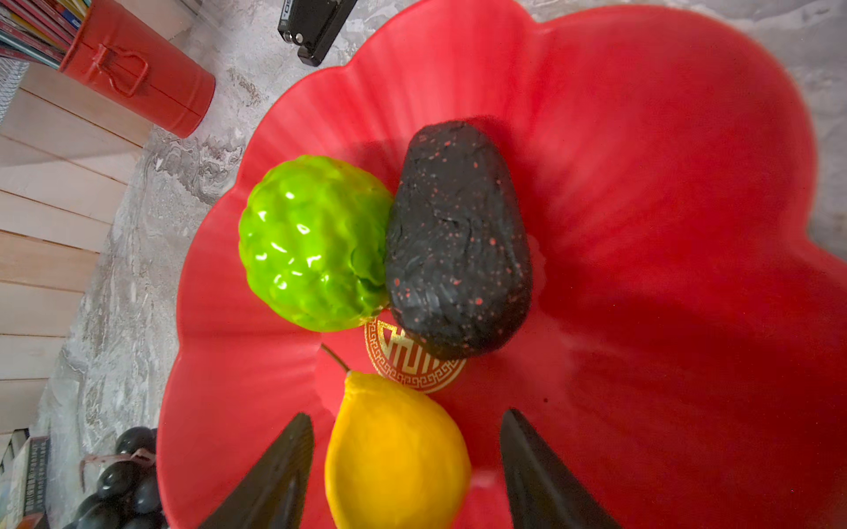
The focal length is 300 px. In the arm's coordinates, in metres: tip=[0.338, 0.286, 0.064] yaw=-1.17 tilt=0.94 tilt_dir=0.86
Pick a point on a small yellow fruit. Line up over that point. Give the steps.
Small yellow fruit: pixel (398, 461)
Going straight down, the gripper lands at: (420, 422)
Offset right in the picture ≈ -0.006 m
Offset up in the picture ≈ -0.011 m
Picture right, in the arm's axes = (cos(yaw), sin(yaw)) = (cos(-1.17), sin(-1.17)) = (0.390, -0.921)
Picture up, in the arm's axes = (-sin(yaw), cos(yaw)) = (0.921, 0.390)
Move = offset right × picture right + offset up × picture up = -0.006 × (0.390, -0.921) + (-0.011) × (0.921, 0.390) = (-0.012, 0.001) m
Target = tip + move = (0.338, 0.286) + (-0.012, 0.001) = (0.326, 0.287) m
Length of the move = √((-0.012)² + 0.001²) = 0.012 m
Lined up before moving (within 0.02 m)? 0.012 < 0.02, so yes
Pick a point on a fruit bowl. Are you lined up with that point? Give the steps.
Fruit bowl: pixel (672, 366)
Going straight down, the gripper lands at: (420, 422)
Offset right in the picture ≈ 0.075 m
Offset up in the picture ≈ 0.016 m
Picture right, in the arm's axes = (cos(yaw), sin(yaw)) = (cos(-1.17), sin(-1.17)) = (0.390, -0.921)
Picture up, in the arm's axes = (-sin(yaw), cos(yaw)) = (0.921, 0.390)
Move = offset right × picture right + offset up × picture up = 0.075 × (0.390, -0.921) + 0.016 × (0.921, 0.390) = (0.044, -0.063) m
Target = tip + move = (0.338, 0.286) + (0.044, -0.063) = (0.382, 0.223) m
Length of the move = √(0.044² + (-0.063)²) = 0.077 m
Lined up (within 0.02 m)? 0.077 ≥ 0.02, so no
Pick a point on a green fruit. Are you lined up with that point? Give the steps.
Green fruit: pixel (313, 225)
Going straight down, the gripper lands at: (420, 422)
Offset right in the picture ≈ -0.027 m
Offset up in the picture ≈ 0.065 m
Picture right, in the arm's axes = (cos(yaw), sin(yaw)) = (cos(-1.17), sin(-1.17)) = (0.390, -0.921)
Picture up, in the arm's axes = (-sin(yaw), cos(yaw)) = (0.921, 0.390)
Move = offset right × picture right + offset up × picture up = -0.027 × (0.390, -0.921) + 0.065 × (0.921, 0.390) = (0.049, 0.050) m
Target = tip + move = (0.338, 0.286) + (0.049, 0.050) = (0.387, 0.336) m
Length of the move = √(0.049² + 0.050²) = 0.070 m
Lined up (within 0.02 m)? 0.070 ≥ 0.02, so no
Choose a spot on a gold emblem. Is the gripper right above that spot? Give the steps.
Gold emblem: pixel (398, 357)
Going straight down, the gripper lands at: (420, 422)
Offset right in the picture ≈ -0.030 m
Offset up in the picture ≈ 0.022 m
Picture right, in the arm's axes = (cos(yaw), sin(yaw)) = (cos(-1.17), sin(-1.17)) = (0.390, -0.921)
Picture up, in the arm's axes = (-sin(yaw), cos(yaw)) = (0.921, 0.390)
Move = offset right × picture right + offset up × picture up = -0.030 × (0.390, -0.921) + 0.022 × (0.921, 0.390) = (0.009, 0.036) m
Target = tip + move = (0.338, 0.286) + (0.009, 0.036) = (0.347, 0.322) m
Length of the move = √(0.009² + 0.036²) = 0.037 m
Lined up (within 0.02 m)? 0.037 ≥ 0.02, so no
